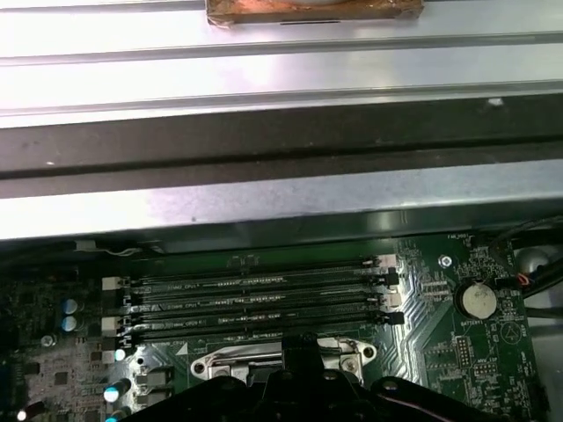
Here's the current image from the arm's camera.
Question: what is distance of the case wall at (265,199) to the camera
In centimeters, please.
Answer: roughly 5.7 centimeters

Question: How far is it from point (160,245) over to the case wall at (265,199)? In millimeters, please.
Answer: roughly 141 millimeters

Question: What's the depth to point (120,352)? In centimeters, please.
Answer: roughly 18.3 centimeters

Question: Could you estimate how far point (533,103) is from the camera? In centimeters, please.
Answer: roughly 6.0 centimeters

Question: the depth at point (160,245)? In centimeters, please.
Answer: roughly 18.3 centimeters

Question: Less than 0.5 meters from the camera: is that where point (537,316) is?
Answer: yes

